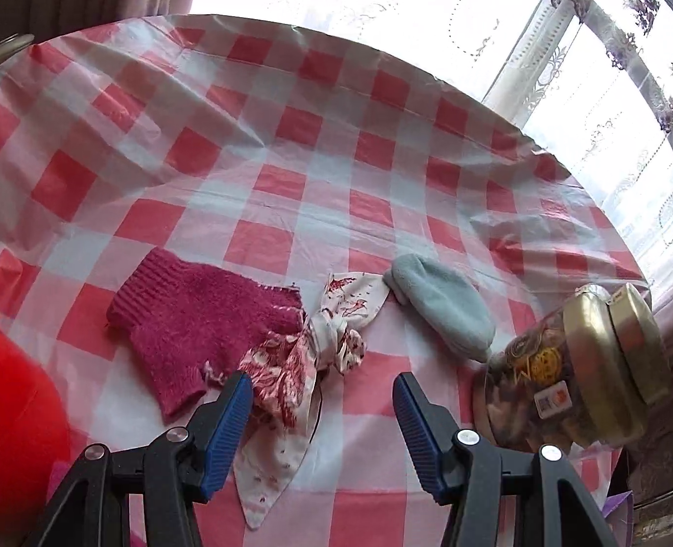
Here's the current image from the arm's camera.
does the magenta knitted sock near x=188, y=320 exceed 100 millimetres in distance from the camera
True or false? True.
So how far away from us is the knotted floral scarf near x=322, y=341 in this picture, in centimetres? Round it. 18 centimetres.
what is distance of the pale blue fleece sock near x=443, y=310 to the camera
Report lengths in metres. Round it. 0.26 metres.
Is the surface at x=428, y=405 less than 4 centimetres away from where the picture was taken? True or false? False.
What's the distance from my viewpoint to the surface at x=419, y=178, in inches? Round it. 17 inches.
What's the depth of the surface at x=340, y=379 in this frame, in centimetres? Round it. 21 centimetres.
